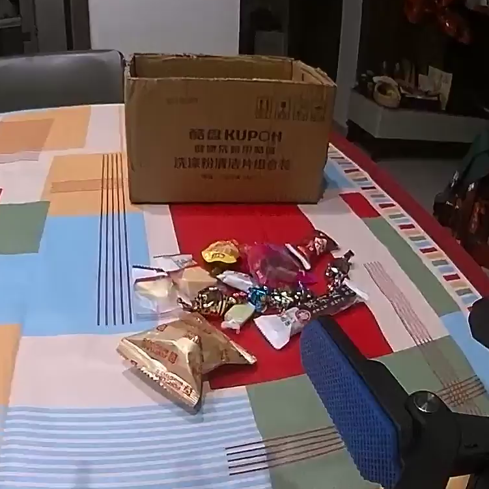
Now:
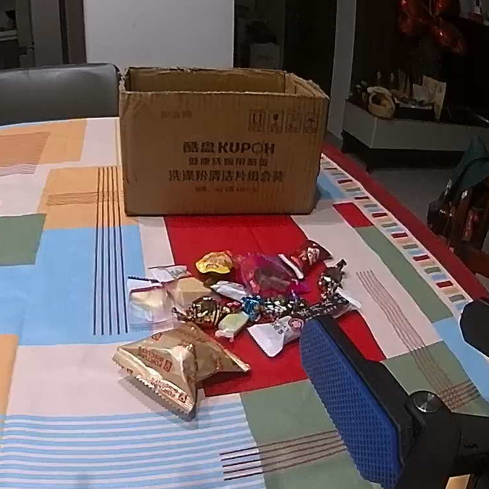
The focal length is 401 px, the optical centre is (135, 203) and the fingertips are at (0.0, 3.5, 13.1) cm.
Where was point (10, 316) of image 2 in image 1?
[12, 305]
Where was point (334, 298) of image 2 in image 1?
[341, 290]
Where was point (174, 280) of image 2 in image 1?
[179, 270]
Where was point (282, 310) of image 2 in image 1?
[288, 302]
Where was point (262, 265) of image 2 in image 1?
[269, 255]
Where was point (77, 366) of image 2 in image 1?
[81, 357]
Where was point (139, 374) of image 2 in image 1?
[144, 366]
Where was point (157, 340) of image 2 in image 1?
[163, 331]
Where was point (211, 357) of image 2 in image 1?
[217, 349]
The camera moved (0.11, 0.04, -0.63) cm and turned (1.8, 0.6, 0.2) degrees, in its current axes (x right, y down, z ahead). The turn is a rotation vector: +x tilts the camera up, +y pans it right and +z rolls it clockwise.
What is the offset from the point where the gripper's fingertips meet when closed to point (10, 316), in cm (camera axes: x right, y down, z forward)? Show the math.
In image 1: (12, 305)
Lens distortion: too large to triangulate
Depth ≈ 33.6 cm
Right of the camera ≈ -11.2 cm
Down from the camera ≈ 10.0 cm
Offset = (right, down, depth) - fingertips = (-11.2, 10.0, 33.6) - (0.0, 3.5, 13.1) = (-11.2, 6.5, 20.5) cm
Between the fingers? no
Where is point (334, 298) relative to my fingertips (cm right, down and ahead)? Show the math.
In image 1: (341, 290)
Lens distortion: too large to triangulate
Depth ≈ 31.8 cm
Right of the camera ≈ 17.7 cm
Down from the camera ≈ 8.4 cm
Offset = (right, down, depth) - fingertips = (17.7, 8.4, 31.8) - (0.0, 3.5, 13.1) = (17.7, 4.9, 18.7) cm
Between the fingers? no
